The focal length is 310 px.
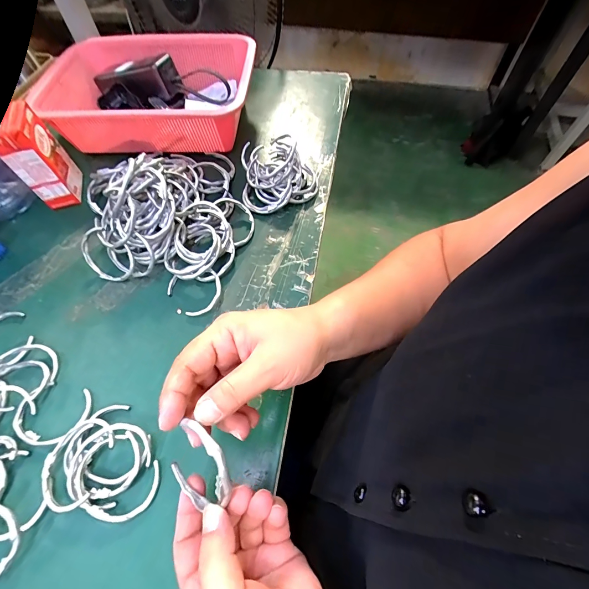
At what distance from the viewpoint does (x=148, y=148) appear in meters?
0.46

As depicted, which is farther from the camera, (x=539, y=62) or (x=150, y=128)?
(x=539, y=62)

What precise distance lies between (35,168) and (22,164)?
1.2cm

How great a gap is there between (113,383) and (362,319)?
9.74 inches

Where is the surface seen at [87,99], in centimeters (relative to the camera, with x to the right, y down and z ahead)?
(-32.8, -31.0, 49.4)

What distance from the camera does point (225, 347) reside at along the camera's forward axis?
0.21 m

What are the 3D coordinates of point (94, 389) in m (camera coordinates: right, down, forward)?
(-0.194, 0.092, 0.302)

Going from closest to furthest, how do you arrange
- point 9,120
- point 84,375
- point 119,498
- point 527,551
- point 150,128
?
1. point 527,551
2. point 119,498
3. point 84,375
4. point 9,120
5. point 150,128

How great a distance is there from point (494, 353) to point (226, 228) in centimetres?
29.3

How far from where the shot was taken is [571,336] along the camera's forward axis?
150mm

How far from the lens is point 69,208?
42.7 cm

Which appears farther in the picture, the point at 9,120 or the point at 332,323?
the point at 9,120

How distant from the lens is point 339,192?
139.7cm

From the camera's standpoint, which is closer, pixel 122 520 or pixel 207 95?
pixel 122 520

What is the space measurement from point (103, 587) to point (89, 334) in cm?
21.5

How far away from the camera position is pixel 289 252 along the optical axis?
0.38 metres

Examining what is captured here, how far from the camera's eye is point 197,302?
0.35 metres

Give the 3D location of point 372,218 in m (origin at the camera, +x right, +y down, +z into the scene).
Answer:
(0.330, -0.321, 1.321)

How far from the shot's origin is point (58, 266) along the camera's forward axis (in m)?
0.38

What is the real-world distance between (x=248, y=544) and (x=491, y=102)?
2.62m

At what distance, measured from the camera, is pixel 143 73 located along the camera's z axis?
45.9 cm

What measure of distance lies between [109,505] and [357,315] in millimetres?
252

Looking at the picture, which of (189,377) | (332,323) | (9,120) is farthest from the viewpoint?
(9,120)
